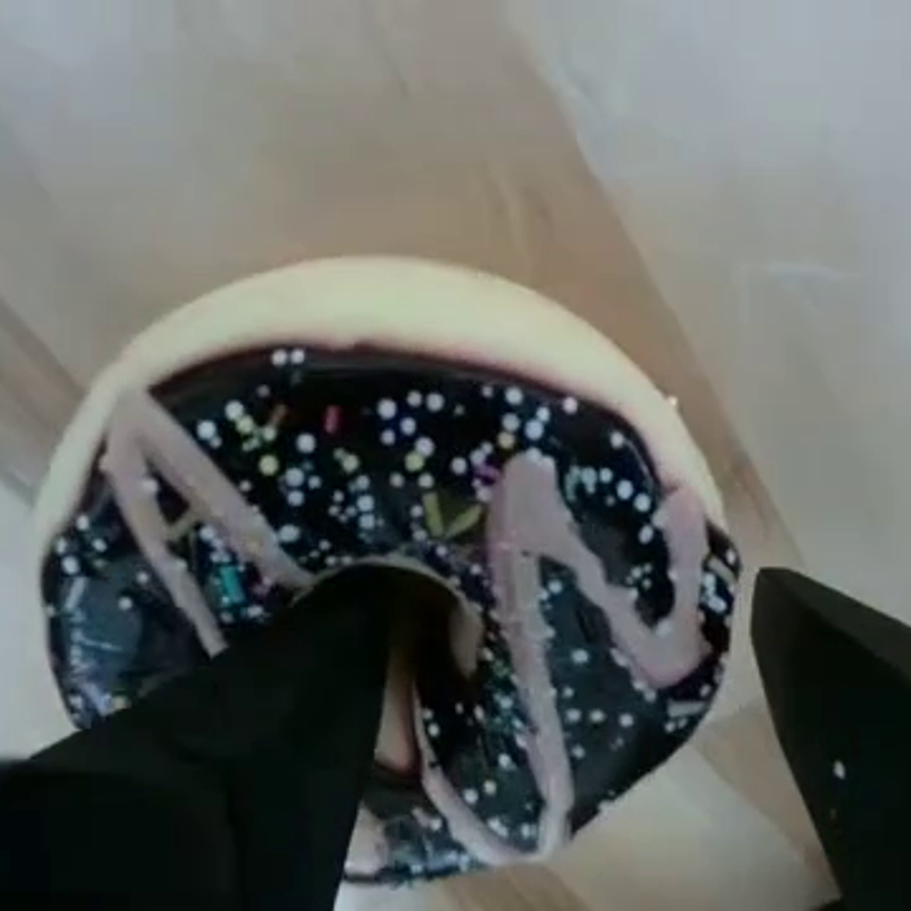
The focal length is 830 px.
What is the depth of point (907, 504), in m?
0.120
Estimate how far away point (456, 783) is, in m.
0.103
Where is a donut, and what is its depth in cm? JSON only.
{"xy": [370, 413], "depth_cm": 8.4}
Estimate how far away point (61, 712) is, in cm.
13.1
